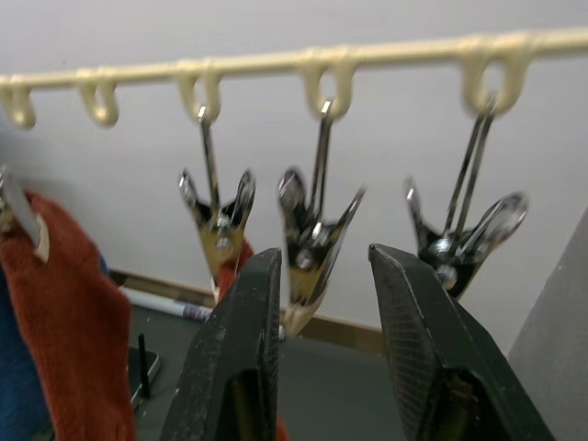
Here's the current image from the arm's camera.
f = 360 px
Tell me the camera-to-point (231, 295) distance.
77 millimeters.
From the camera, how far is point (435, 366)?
62 millimeters.
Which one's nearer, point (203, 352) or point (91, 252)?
Point (203, 352).
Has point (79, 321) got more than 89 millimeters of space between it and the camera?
Yes.
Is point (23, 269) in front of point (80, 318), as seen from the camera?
Yes.
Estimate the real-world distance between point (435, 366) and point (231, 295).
42 millimeters.
